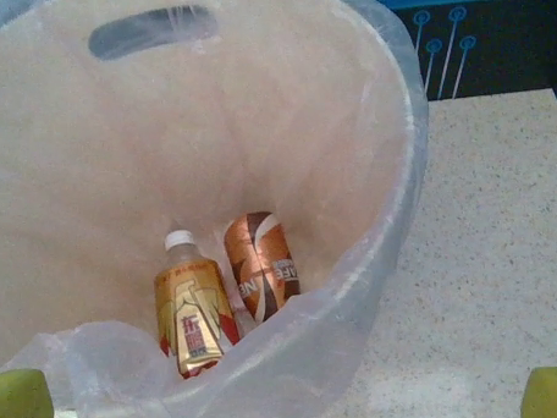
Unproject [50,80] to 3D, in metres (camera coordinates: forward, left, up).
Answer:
(0.313, 0.150, 0.085)

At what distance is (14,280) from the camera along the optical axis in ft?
0.986

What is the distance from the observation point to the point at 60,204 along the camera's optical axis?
1.150 ft

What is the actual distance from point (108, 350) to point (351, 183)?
0.616 feet

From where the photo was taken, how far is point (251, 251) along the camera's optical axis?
0.452m

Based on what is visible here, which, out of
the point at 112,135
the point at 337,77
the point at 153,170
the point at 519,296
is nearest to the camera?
the point at 337,77

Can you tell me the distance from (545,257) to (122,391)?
454mm

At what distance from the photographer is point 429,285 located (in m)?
0.478

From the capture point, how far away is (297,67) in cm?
31.5

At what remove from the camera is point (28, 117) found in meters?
0.312

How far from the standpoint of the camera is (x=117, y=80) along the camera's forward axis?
0.344 meters

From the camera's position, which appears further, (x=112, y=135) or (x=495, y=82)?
(x=495, y=82)

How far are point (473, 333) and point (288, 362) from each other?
342 mm

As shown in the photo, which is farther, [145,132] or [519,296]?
[519,296]

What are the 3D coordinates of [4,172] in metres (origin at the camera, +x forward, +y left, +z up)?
(0.302, 0.174, 0.023)

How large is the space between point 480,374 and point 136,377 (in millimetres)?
362

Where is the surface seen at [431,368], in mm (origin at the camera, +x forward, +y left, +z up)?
(436, -141, -147)

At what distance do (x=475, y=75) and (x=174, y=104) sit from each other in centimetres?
37.8

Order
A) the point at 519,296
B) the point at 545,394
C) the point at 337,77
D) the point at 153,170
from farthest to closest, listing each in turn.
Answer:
the point at 519,296 > the point at 153,170 > the point at 337,77 > the point at 545,394

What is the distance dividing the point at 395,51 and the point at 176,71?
181mm

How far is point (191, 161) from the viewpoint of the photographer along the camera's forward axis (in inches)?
16.76

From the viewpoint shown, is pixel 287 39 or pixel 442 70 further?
pixel 442 70

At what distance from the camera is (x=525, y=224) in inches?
19.67
